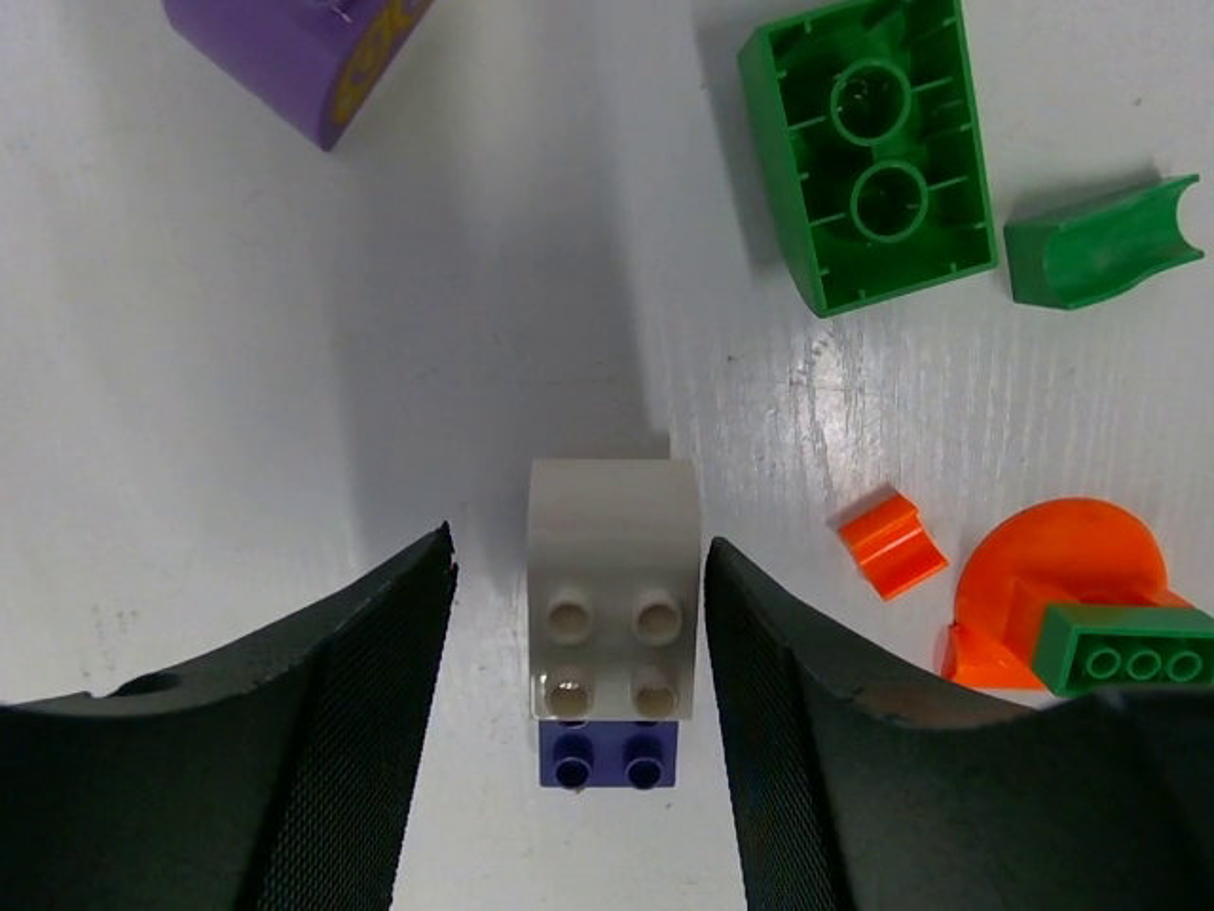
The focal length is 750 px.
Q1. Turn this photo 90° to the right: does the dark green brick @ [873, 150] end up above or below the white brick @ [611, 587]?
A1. below

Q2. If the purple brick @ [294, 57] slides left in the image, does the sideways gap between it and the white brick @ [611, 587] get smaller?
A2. no

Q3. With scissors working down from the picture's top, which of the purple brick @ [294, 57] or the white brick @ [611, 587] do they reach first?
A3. the purple brick

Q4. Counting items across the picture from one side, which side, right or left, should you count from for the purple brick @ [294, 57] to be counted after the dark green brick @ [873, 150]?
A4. right

